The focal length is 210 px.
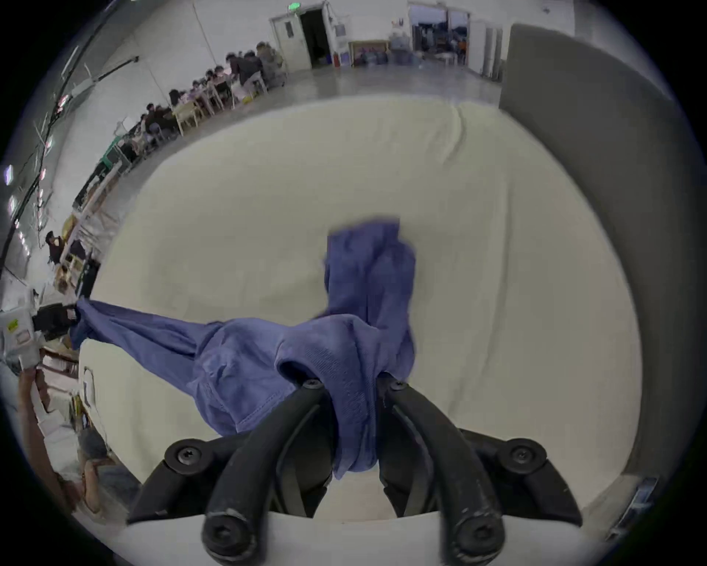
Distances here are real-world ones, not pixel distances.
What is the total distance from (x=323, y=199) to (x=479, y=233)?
289 millimetres

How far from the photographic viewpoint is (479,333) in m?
0.240

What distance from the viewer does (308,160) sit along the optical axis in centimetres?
44.9

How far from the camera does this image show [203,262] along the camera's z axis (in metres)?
0.354

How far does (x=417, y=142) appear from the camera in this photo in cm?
43.7

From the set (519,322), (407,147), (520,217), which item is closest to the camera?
(519,322)

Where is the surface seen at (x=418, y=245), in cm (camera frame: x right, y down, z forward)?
(10.0, -5.7, 30.7)

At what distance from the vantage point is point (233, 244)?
36.1 cm

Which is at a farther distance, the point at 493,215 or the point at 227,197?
the point at 227,197

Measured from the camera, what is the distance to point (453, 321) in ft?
0.830

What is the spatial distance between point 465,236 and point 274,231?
33.1cm

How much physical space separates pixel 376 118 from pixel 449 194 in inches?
16.30

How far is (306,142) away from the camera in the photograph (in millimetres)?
498

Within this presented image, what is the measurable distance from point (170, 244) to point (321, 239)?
0.438m

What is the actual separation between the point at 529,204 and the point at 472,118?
1.476 ft

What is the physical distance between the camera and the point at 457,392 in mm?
214

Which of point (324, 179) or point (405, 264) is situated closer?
point (405, 264)

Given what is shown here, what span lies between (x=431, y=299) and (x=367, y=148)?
0.396 m

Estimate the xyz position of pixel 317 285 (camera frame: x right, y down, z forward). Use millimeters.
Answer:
(-51, 3, 300)

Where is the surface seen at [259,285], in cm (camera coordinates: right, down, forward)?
(-15.0, 0.4, 31.2)

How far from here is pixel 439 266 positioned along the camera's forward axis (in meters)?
0.289

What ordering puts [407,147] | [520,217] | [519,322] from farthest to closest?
[407,147]
[520,217]
[519,322]
